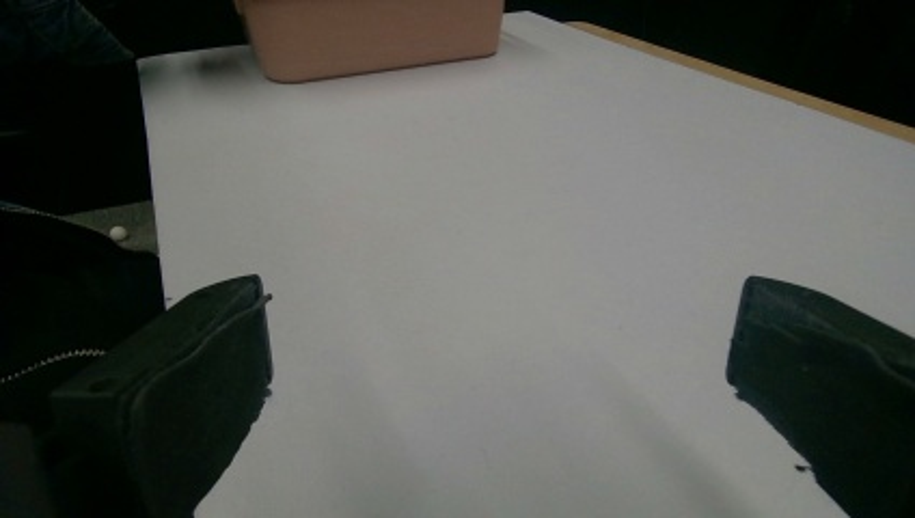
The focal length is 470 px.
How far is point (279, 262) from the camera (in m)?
0.240
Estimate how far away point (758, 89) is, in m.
0.481
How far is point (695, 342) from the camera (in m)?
0.202
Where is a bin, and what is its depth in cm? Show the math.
Pixel: (370, 35)
Edge pixels: (251, 42), (497, 42)
Span in pixels = 497 - 251 = 246 px
True span: about 24.4 cm
Depth = focal length * true span / span in pixels = 470 * 24.4 / 246 = 46.6 cm
